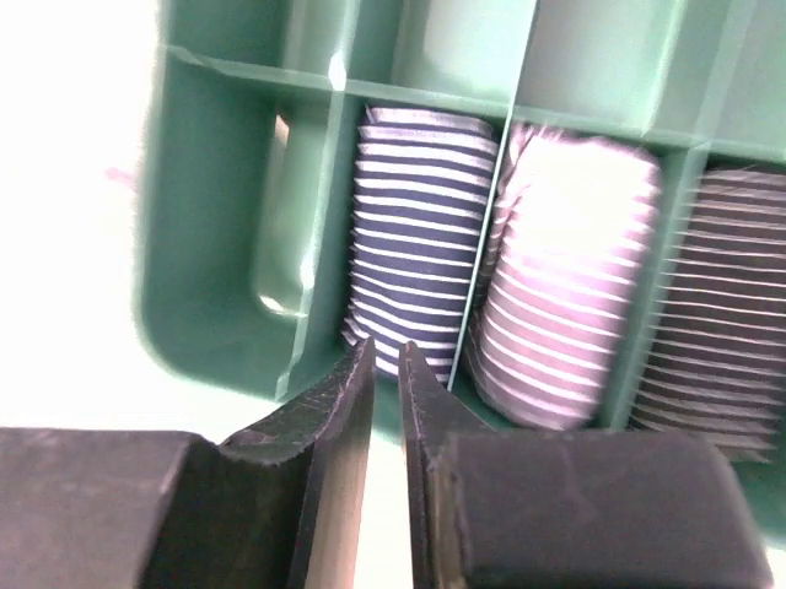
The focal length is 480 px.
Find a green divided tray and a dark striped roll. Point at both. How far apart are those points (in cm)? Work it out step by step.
Green divided tray: at (265, 85), depth ≈ 18.6 cm
Dark striped roll: at (424, 174), depth ≈ 17.6 cm
Offset in the image plane ≈ 7.1 cm
Depth offset = 18.6 − 17.6 = 1.0 cm
Distance = √(offset in the image plane² + depth offset²) = √(7.1² + 1.0²) = 7.2 cm
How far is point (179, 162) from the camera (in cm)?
18.2
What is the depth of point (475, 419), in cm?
8.8
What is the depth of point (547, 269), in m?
0.170
